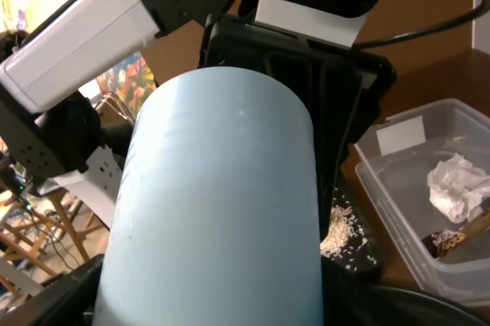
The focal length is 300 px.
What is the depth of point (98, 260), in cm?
8.7
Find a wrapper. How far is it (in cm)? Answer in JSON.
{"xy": [454, 237], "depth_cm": 40.6}
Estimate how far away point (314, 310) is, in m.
0.076
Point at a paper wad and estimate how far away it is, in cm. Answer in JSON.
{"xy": [463, 185], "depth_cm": 46.0}
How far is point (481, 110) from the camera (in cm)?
61.4
